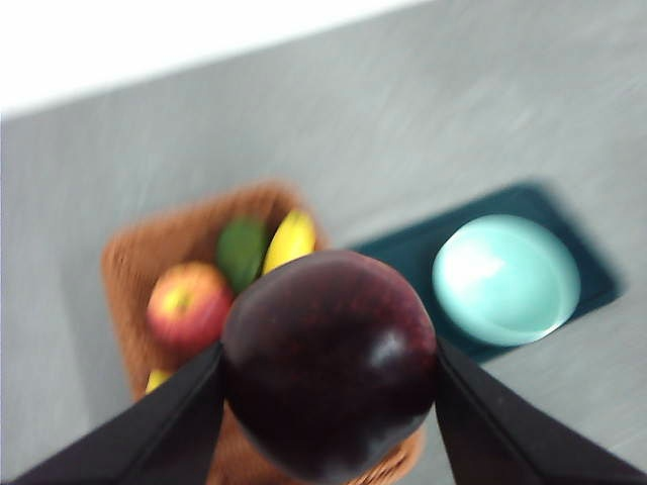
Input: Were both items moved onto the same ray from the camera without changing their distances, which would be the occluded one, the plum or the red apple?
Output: the red apple
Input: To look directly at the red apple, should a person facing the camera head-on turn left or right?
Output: right
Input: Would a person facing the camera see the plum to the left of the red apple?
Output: yes
